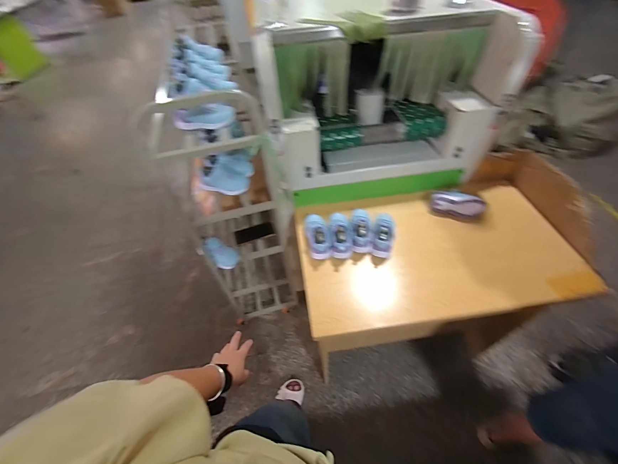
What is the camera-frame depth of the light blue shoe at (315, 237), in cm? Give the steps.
Opposite edges: (312, 214), (323, 260)
Actual size across the view ~ 14.9 cm
Size in the image = sqrt((323 - 312)**2 + (260 - 214)**2) = 47 px
Focal length ~ 280 px
Depth = focal length * actual size / size in the image = 280 * 14.9 / 47 = 88.8 cm
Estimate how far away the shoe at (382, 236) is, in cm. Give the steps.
Opposite edges: (385, 213), (381, 258)
Actual size across the view ~ 14.4 cm
Size in the image = sqrt((385 - 381)**2 + (258 - 213)**2) = 45 px
Depth = focal length * actual size / size in the image = 280 * 14.4 / 45 = 89.6 cm
